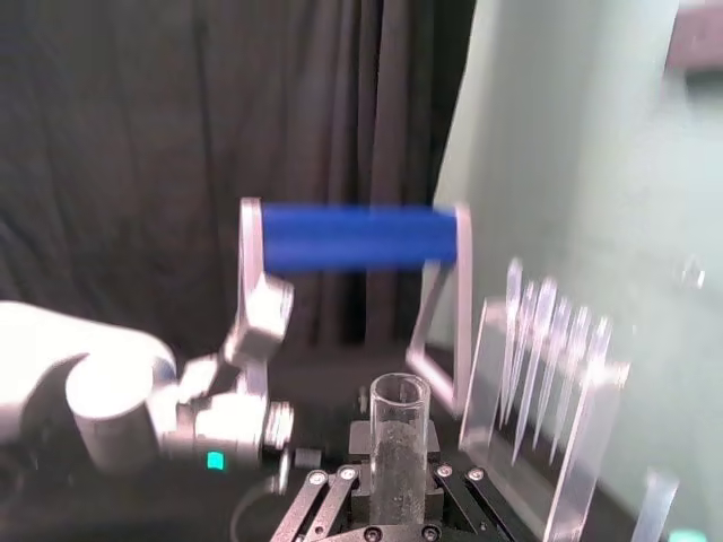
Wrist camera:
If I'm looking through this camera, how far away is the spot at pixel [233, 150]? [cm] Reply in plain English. From where the picture was taken, the spot at pixel [233, 150] is about 110.8 centimeters away.
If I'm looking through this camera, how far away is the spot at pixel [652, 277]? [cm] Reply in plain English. From where the picture was taken, the spot at pixel [652, 277] is about 73.7 centimeters away.
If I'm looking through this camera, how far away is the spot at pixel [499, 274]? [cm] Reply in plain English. From where the picture was taken, the spot at pixel [499, 274] is about 114.1 centimeters away.
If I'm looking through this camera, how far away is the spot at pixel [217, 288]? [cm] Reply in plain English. From where the picture was taken, the spot at pixel [217, 288] is about 118.8 centimeters away.
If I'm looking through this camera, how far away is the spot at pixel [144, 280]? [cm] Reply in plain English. From where the picture was taken, the spot at pixel [144, 280] is about 114.9 centimeters away.
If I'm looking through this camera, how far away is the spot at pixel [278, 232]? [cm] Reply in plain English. From where the picture was taken, the spot at pixel [278, 232] is about 51.2 centimeters away.
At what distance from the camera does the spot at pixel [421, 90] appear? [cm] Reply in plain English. The z-distance from the camera to the spot at pixel [421, 90] is 85.6 centimeters.
